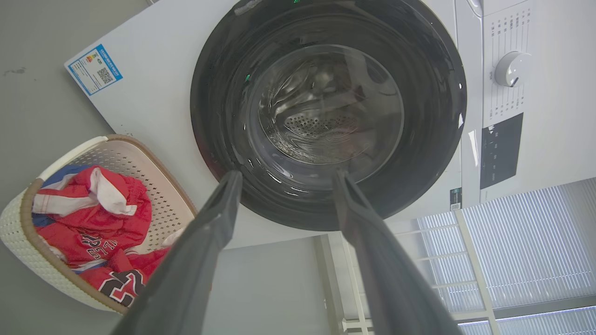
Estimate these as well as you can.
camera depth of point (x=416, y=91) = 0.382m.
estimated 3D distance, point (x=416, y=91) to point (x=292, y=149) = 0.278m.
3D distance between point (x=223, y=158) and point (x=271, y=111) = 0.141m.
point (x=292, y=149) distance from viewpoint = 0.536m.
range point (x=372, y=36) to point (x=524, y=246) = 2.028m.
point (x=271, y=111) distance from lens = 0.489m.
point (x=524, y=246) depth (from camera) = 1.494m.
